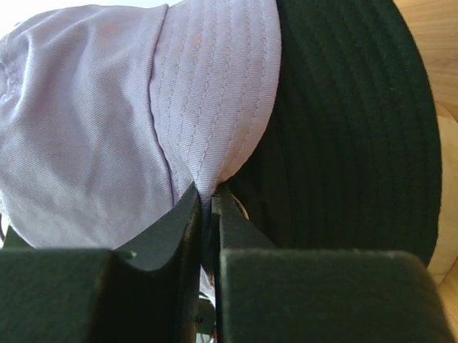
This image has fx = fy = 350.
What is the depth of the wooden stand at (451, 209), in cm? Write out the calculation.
Actual span ≈ 8.7 cm
Endpoints: (448, 270), (456, 121)
Span in pixels = sqrt((456 - 448)^2 + (270 - 121)^2) = 149 px
Depth = focal length * actual span / span in pixels = 350 * 8.7 / 149 = 20.4 cm
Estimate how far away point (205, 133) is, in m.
0.133
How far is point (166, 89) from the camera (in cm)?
14.1
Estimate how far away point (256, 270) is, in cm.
3.3
